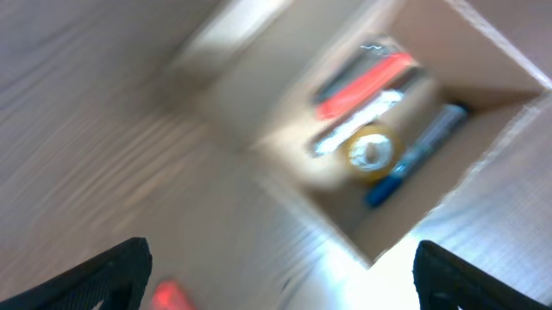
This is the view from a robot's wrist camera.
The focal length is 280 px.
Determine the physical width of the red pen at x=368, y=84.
Just about 2.3 centimetres.
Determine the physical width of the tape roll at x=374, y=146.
Just about 5.6 centimetres.
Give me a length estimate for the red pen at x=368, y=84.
Probably 11.1 centimetres.
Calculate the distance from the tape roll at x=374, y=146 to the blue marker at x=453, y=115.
It's about 8.5 centimetres.
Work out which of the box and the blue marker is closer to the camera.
I'd say the box.
